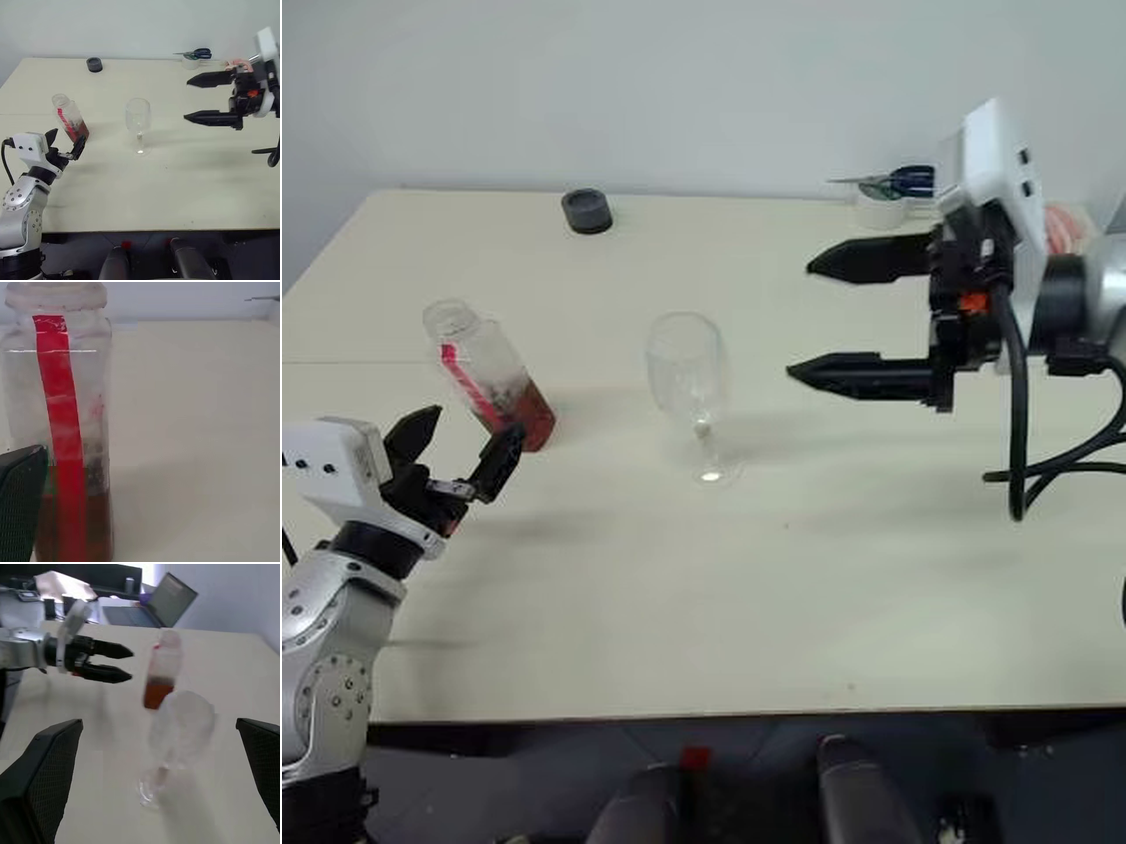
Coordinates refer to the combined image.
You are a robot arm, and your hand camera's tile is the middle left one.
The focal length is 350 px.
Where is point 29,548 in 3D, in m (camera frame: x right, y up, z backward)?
(-0.027, -0.031, -0.084)

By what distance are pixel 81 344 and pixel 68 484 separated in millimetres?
61

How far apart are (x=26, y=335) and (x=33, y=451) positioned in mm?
56

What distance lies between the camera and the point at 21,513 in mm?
79

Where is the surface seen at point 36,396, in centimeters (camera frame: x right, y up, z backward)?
(-4.1, 1.0, -13.7)

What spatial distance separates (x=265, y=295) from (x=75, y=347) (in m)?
0.690

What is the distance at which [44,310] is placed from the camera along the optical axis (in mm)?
129

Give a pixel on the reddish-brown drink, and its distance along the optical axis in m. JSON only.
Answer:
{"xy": [75, 532], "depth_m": 0.166}

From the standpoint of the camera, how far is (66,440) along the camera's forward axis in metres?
0.146

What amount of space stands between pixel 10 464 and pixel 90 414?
6.9 centimetres

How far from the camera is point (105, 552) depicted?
185mm

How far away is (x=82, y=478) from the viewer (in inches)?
6.13

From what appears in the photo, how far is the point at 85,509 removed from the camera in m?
0.163

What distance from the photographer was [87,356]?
0.444 feet

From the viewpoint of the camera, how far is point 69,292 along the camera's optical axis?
0.425 ft
